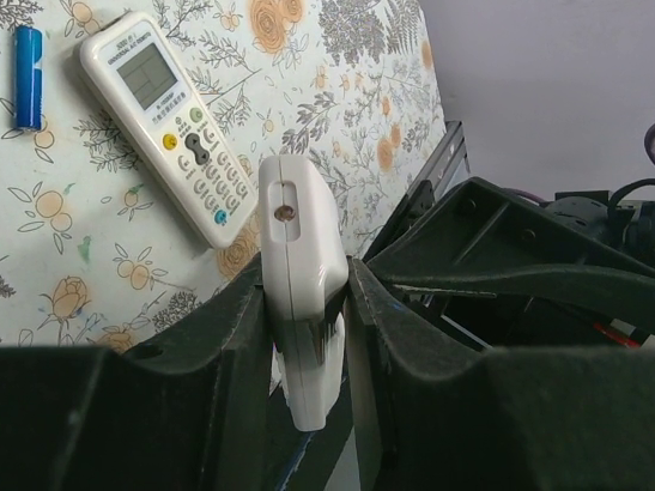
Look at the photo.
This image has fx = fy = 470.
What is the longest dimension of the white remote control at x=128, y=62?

around 128 millimetres

